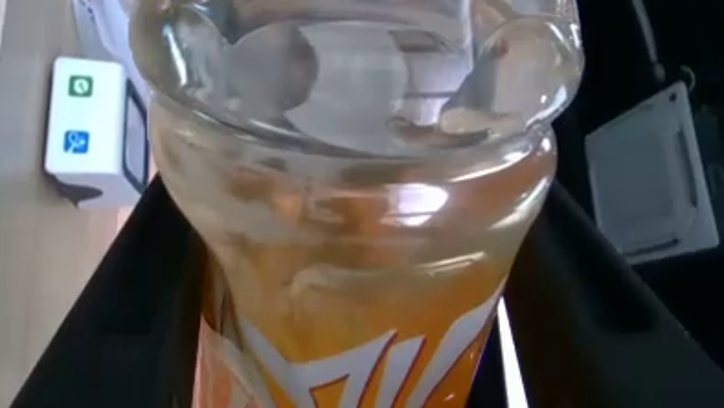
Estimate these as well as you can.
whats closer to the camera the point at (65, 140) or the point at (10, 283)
point at (10, 283)

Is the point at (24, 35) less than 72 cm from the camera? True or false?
True.

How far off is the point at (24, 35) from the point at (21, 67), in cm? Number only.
2.2

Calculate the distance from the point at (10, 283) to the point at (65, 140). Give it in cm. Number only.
12.2

